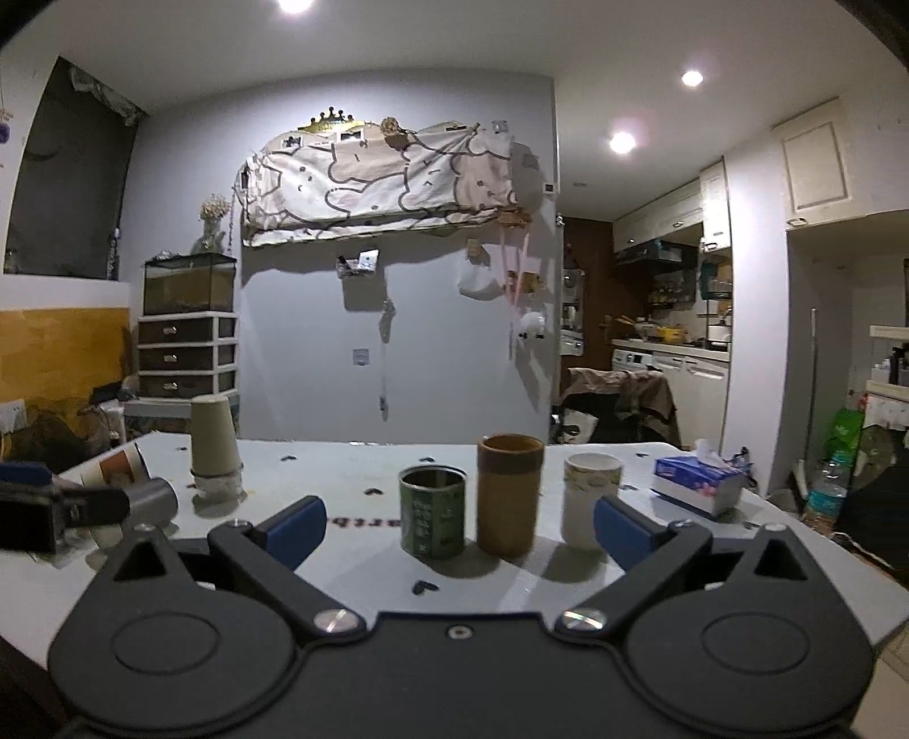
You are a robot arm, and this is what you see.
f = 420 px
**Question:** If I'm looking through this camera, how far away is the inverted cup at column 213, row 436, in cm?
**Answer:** 49.5 centimetres

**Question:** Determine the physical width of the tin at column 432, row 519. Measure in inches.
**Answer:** 2.6 inches

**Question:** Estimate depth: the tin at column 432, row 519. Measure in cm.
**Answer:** 41.0 centimetres

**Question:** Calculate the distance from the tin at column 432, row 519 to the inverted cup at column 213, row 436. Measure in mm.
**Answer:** 323 millimetres

